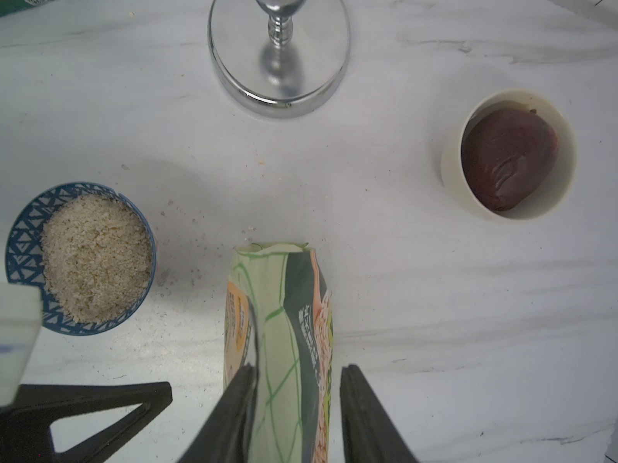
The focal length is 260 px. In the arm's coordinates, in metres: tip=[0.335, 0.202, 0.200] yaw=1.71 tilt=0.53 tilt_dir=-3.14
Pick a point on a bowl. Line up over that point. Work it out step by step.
Bowl: pixel (24, 267)
Going straight down, the gripper lands at: (301, 379)
Gap right in the image ≈ -0.218 m
Gap up in the image ≈ 0.030 m
Image right, in the arm's axes = (cos(yaw), sin(yaw)) = (cos(1.71), sin(1.71)) = (-0.139, 0.990)
Image up, in the arm's axes = (-sin(yaw), cos(yaw)) = (-0.990, -0.139)
Move = gap right · image right + gap up · image up = -0.218 · (-0.139, 0.990) + 0.030 · (-0.990, -0.139) = (0.001, -0.220) m
New position = tip + move = (0.335, 0.202) + (0.001, -0.220) = (0.336, -0.018) m
Length of the move = √(0.001² + (-0.220)²) = 0.220 m
Lined up before the move (within 0.02 m)? 0.220 ≥ 0.02, so no
